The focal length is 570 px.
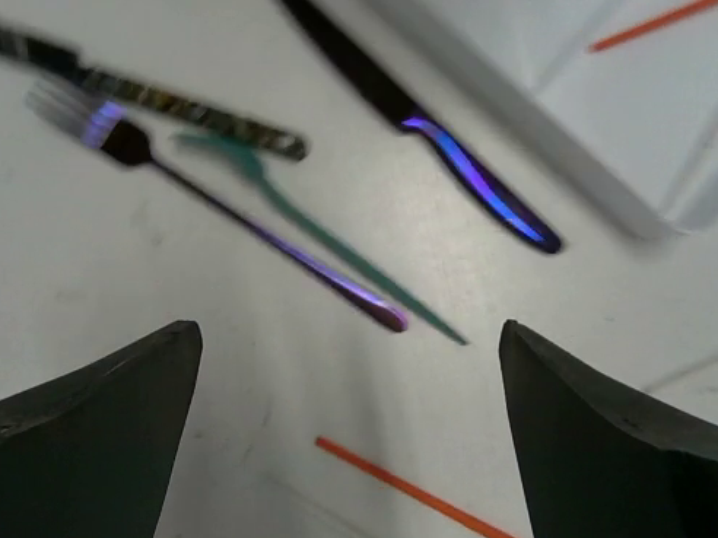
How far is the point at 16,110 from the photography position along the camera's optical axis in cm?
29.1

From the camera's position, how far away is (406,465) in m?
0.288

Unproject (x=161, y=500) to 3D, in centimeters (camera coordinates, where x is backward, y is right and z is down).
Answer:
(-12.6, -4.4, 5.1)

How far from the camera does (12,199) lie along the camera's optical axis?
0.289m

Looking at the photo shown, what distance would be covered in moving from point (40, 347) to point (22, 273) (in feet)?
0.126

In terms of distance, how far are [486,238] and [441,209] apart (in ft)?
0.091

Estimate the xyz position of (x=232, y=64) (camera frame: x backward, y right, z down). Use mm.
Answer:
(-294, -65, -105)

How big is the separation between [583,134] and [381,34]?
0.384ft

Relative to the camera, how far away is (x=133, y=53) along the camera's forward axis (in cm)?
29.3

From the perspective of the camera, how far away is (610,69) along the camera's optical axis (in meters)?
0.296

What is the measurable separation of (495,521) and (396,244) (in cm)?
15.0

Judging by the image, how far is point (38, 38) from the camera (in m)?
0.292

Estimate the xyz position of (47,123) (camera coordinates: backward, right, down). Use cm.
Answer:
(-29.1, -15.7, -7.4)

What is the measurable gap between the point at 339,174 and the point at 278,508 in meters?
0.171

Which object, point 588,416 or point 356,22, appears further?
point 356,22

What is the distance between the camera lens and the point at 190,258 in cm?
29.0

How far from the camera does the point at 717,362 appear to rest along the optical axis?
0.965ft

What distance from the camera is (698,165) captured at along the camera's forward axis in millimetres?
295

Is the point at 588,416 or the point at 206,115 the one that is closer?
the point at 588,416

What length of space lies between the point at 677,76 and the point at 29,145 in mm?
337

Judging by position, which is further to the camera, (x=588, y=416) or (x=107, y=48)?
(x=107, y=48)
